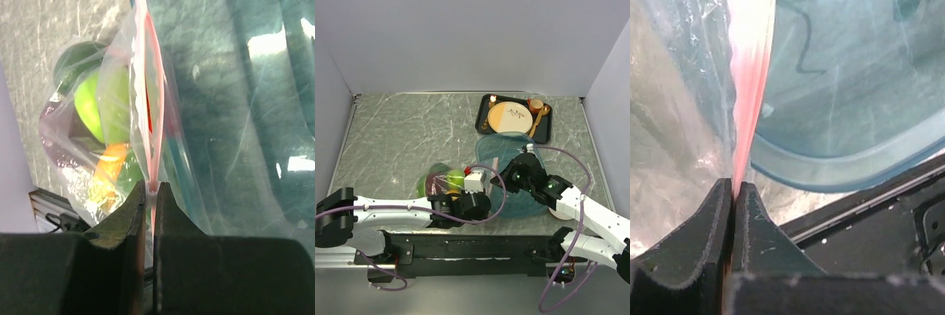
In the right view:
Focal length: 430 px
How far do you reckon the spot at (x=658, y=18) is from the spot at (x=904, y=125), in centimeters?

18.2 centimeters

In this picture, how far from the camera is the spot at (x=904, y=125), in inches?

12.1 inches

